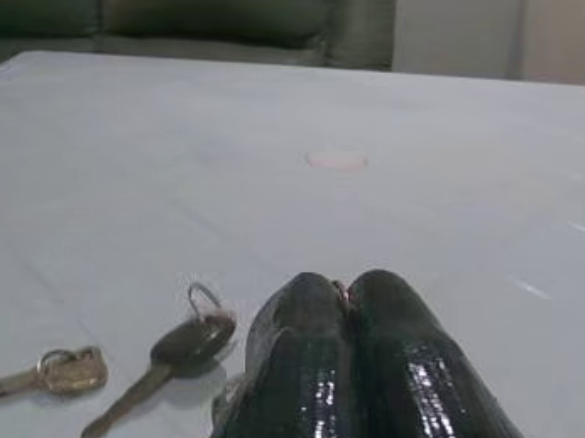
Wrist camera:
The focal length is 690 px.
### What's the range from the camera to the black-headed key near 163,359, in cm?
28.3 centimeters.

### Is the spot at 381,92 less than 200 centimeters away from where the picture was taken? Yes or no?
Yes.

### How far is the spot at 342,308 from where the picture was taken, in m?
0.089 meters.

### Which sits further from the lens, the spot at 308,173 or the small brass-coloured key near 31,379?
The spot at 308,173.

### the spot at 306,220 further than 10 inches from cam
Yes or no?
Yes.

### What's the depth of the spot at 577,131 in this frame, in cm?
76.2 centimeters.

